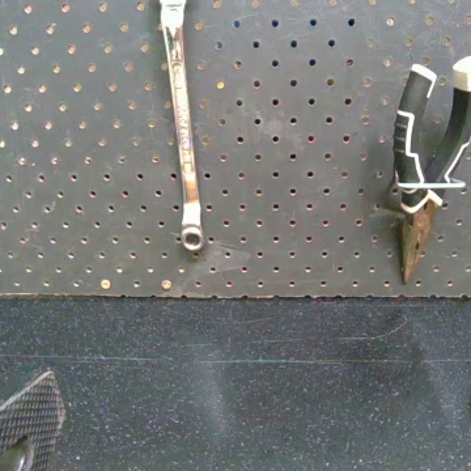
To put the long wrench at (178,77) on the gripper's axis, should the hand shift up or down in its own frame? You'd move up.
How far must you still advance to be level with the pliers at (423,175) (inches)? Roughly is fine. 9 inches more.
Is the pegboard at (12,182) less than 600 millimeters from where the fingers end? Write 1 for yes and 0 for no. 1
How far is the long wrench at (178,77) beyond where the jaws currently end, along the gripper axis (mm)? 236 millimeters or so.
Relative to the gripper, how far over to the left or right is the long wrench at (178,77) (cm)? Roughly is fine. 7 centimeters left, roughly.
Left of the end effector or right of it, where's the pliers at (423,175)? Right, that's it.
